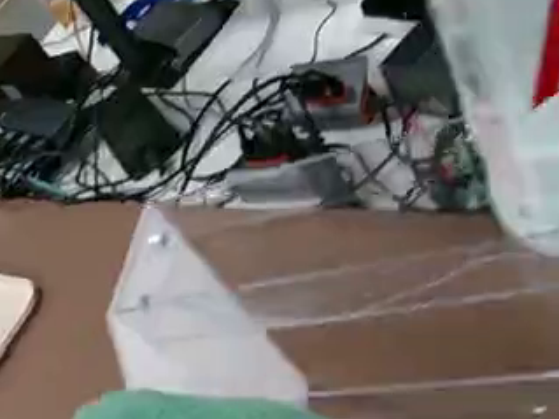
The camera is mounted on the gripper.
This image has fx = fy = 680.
**Question:** Of point (67, 362) and point (170, 321), which is a longer way from the camera?
**Answer:** point (67, 362)

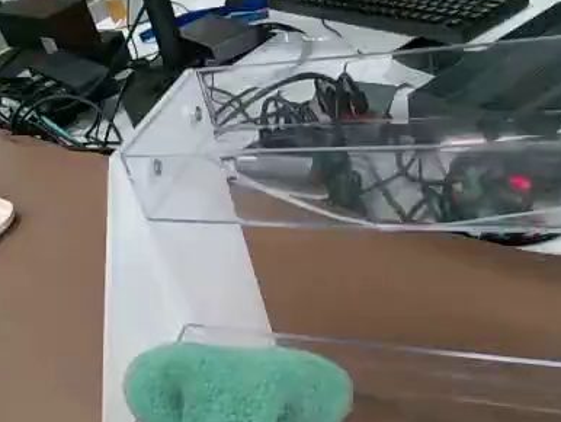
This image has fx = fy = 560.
**Question:** Of point (259, 79) and the soft teal-green cloth near (234, 416), which is a longer way from the camera?
**Answer:** point (259, 79)

